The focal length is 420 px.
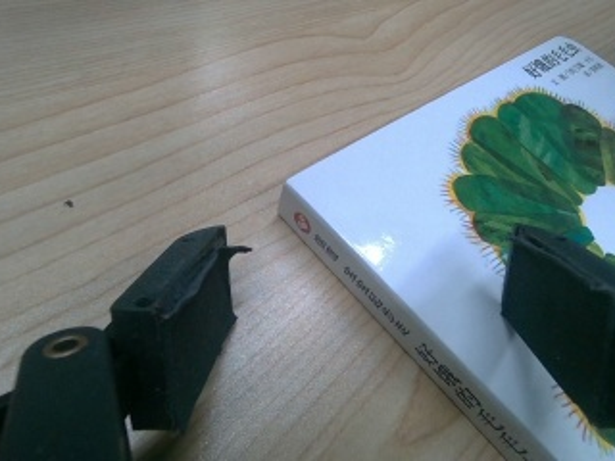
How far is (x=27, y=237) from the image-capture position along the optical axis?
0.108 m

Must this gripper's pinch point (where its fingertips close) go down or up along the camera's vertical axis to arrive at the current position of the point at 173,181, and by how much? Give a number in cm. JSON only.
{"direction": "up", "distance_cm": 2.2}

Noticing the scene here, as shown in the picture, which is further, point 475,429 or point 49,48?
point 49,48

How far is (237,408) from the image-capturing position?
9.7 cm

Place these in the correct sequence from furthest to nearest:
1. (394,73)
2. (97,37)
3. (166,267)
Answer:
(394,73) → (97,37) → (166,267)

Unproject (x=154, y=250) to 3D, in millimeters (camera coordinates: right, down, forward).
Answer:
(-41, 5, 113)

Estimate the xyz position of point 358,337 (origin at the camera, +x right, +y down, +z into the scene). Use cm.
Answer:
(1.4, 2.9, 11.1)

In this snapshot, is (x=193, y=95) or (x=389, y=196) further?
(x=193, y=95)

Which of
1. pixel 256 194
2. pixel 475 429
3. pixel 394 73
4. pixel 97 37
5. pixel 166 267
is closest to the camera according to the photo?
pixel 166 267

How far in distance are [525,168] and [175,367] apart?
11.9 cm

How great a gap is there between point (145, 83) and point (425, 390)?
0.430 ft

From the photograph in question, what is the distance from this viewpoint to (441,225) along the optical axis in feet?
0.334

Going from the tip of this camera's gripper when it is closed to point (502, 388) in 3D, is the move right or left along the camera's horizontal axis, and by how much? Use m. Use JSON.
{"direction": "right", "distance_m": 0.025}

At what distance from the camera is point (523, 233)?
3.38 inches

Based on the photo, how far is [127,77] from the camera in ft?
0.471

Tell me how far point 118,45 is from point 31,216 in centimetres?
7.4

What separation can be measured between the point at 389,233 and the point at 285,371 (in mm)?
45

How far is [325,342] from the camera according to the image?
109 mm

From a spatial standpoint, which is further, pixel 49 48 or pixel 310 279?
pixel 49 48

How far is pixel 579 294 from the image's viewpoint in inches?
2.70

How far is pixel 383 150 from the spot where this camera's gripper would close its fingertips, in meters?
0.031

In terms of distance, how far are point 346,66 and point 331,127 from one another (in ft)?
0.123

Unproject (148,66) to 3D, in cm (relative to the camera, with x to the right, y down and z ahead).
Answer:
(-5.6, -5.8, 14.9)

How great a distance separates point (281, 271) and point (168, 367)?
5.7cm

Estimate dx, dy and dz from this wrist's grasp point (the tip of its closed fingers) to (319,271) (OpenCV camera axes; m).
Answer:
(-0.011, 0.004, 0.006)

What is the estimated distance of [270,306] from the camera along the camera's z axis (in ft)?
0.364

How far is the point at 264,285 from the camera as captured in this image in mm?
114
